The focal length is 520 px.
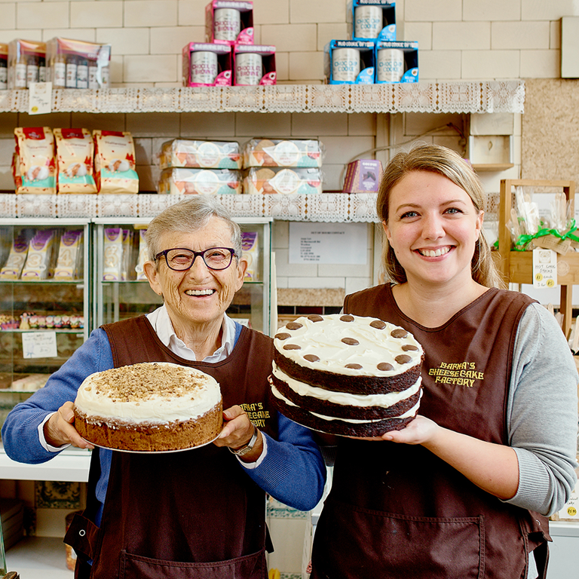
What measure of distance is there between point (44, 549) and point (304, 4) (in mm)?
3785

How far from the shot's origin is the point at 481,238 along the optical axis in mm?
1416

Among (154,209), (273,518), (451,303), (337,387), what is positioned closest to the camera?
(337,387)

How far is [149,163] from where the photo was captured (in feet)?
11.1

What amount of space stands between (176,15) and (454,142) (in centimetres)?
196

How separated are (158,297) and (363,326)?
2.06m

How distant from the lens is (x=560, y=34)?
322 centimetres

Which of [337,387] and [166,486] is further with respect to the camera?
[166,486]

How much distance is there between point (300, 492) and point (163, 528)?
349 mm

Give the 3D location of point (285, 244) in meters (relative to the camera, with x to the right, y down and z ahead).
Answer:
(-0.03, -0.29, 3.40)

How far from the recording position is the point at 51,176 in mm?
3041

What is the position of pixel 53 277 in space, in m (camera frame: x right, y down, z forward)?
(-1.41, -0.07, 3.09)

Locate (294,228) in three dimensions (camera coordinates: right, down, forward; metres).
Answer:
(0.03, -0.40, 3.39)

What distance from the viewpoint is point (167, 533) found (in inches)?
50.4

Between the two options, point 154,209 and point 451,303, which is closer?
point 451,303

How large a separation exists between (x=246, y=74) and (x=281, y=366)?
2.24 m

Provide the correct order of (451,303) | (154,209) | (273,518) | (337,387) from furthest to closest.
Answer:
(154,209), (273,518), (451,303), (337,387)

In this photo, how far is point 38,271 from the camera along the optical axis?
305 cm

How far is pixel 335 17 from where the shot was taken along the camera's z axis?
329 centimetres

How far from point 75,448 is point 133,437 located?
2.03 m

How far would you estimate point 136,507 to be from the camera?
129cm

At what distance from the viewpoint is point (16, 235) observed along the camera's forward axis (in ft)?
10.4

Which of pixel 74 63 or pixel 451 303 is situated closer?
pixel 451 303
